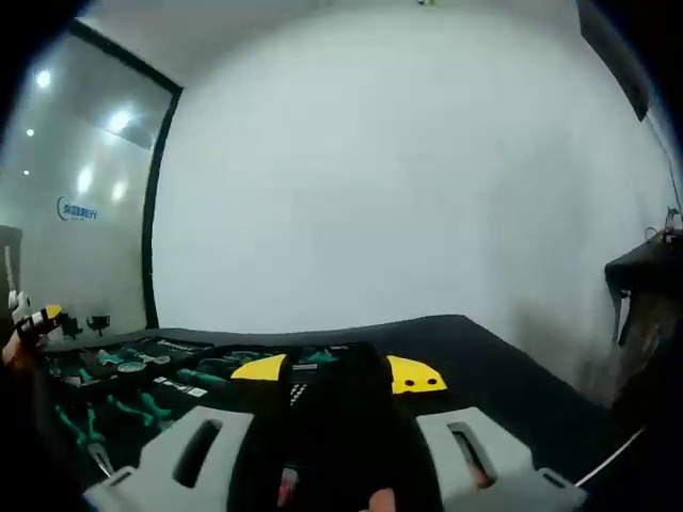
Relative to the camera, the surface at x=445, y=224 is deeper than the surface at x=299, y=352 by 0.225 m.
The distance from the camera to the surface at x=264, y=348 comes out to 0.361 m.
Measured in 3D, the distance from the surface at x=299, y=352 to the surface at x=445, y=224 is 0.466 m.
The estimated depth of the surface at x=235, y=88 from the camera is 0.768 m.
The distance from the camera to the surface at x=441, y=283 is 0.540 m.
